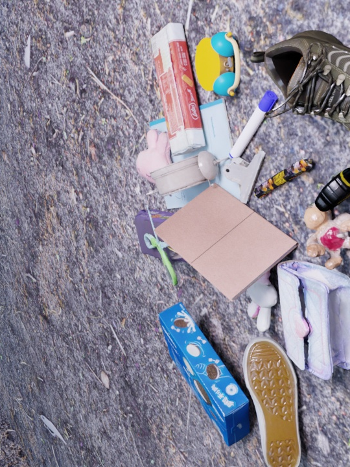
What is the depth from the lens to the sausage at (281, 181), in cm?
92.1
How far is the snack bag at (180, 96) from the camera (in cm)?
106.6
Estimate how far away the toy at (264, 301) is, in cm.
101.3
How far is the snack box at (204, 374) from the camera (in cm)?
114.3
